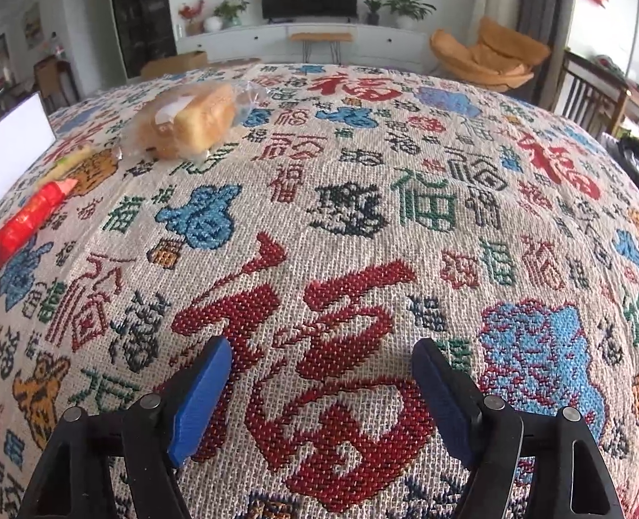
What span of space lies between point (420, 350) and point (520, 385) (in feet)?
0.194

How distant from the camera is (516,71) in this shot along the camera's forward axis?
1126 millimetres

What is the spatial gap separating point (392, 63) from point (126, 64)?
284.5cm

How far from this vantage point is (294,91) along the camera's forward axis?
0.317 metres

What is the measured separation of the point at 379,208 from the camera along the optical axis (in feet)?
0.571

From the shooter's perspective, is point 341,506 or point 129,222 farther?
point 129,222

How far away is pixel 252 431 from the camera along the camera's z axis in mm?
96

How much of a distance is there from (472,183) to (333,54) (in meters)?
2.540

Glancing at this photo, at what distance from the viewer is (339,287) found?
0.138 metres

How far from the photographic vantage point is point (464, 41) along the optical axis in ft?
5.931

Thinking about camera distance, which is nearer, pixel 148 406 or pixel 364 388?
pixel 148 406

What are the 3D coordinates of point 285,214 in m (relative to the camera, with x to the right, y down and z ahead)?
(-0.020, -0.026, 0.171)

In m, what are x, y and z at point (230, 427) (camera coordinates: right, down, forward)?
(-0.034, 0.064, 0.096)

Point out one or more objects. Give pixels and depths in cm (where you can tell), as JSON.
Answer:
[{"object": "orange chair", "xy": [489, 57], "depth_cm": 135.9}, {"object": "bagged bread", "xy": [189, 122], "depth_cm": 18.7}, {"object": "red packet", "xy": [27, 224]}]

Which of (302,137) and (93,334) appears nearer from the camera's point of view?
(93,334)

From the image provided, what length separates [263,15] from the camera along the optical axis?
198.2 centimetres

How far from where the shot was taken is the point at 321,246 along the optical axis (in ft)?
0.509

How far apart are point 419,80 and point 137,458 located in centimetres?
49.5
